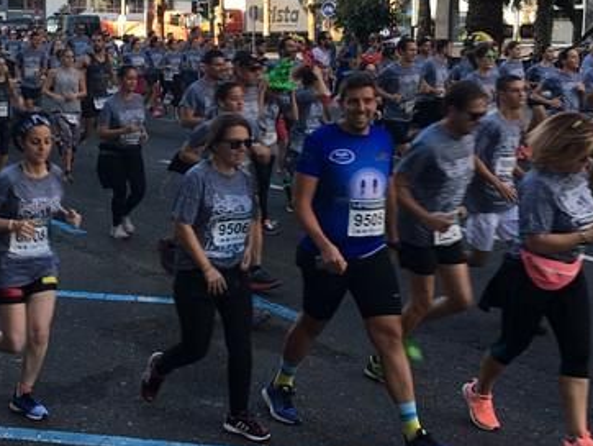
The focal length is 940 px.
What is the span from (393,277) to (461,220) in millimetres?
1049

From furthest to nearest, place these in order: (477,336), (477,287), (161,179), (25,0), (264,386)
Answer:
(25,0) > (161,179) > (477,287) > (477,336) > (264,386)

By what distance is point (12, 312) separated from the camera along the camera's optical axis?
14.9ft

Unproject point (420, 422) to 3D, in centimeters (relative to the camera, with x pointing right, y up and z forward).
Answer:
(59, -97, 477)

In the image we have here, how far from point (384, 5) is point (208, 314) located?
3624cm

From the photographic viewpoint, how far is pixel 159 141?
640 inches

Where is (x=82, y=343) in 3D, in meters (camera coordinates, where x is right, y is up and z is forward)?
(-1.34, -0.76, 5.83)

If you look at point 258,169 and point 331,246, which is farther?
point 258,169

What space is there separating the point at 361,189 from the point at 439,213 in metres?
0.85

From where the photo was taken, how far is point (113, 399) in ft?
16.4

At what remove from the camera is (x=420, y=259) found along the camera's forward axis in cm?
523

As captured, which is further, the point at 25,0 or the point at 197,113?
the point at 25,0

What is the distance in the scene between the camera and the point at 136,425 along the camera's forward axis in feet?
15.4

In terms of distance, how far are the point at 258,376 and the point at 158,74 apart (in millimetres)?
17790

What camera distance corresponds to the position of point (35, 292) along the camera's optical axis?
459 cm

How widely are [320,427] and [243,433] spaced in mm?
429

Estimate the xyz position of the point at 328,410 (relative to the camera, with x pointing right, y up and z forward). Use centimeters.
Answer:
(16, -97, 501)

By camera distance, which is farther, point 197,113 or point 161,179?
point 161,179

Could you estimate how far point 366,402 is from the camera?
5147 mm

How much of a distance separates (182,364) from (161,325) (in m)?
1.61

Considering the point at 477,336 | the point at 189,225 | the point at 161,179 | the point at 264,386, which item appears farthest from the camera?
the point at 161,179

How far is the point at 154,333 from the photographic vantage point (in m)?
6.08

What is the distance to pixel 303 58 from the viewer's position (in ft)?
33.7
